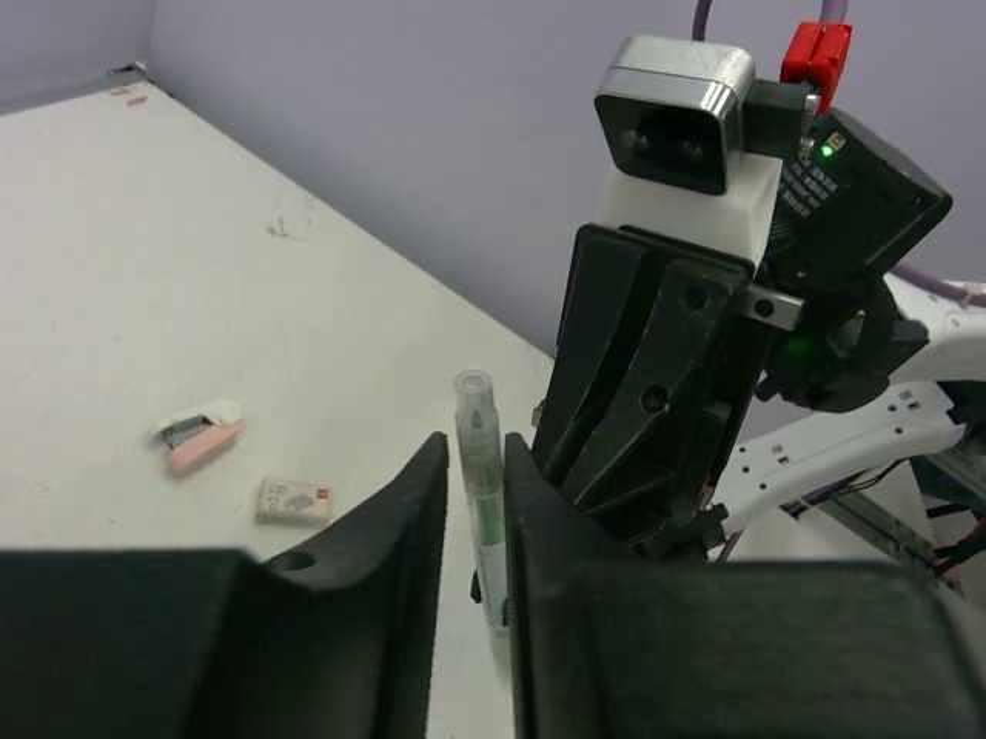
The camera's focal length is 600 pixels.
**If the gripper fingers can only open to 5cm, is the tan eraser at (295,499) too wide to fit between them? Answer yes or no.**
no

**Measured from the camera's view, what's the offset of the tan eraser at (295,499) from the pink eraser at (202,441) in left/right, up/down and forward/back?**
right by 6.6cm / down by 4.7cm / forward by 1.5cm

